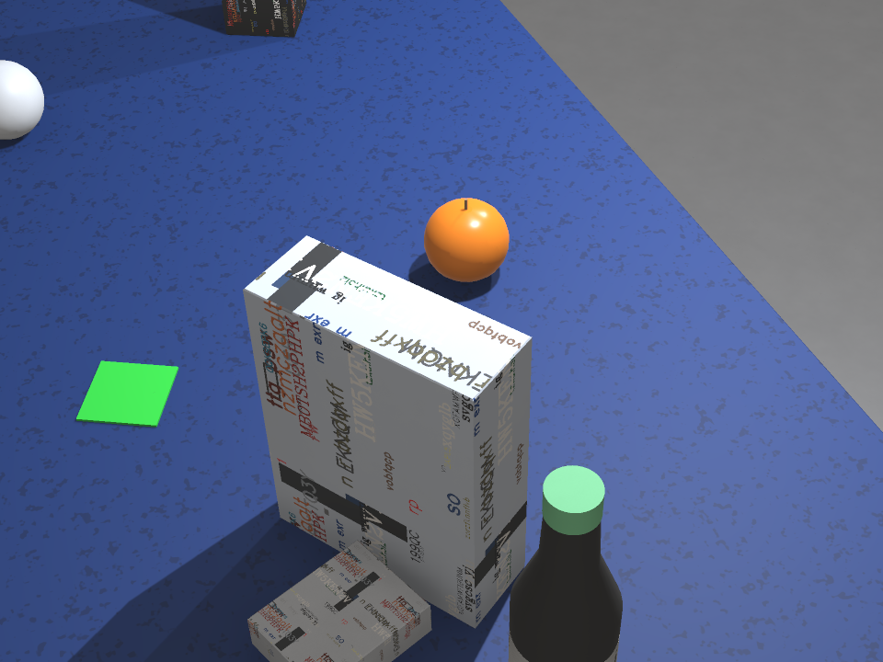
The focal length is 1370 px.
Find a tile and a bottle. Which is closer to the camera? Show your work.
Tile: pixel (128, 393), depth ≈ 103.9 cm
Bottle: pixel (567, 579), depth ≈ 69.1 cm
Compare the depths: 69.1 < 103.9
Closer: bottle
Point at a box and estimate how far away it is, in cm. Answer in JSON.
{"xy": [342, 614], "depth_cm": 85.8}
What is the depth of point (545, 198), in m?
1.203
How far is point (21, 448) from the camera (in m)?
1.004
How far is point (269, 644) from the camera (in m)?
0.847
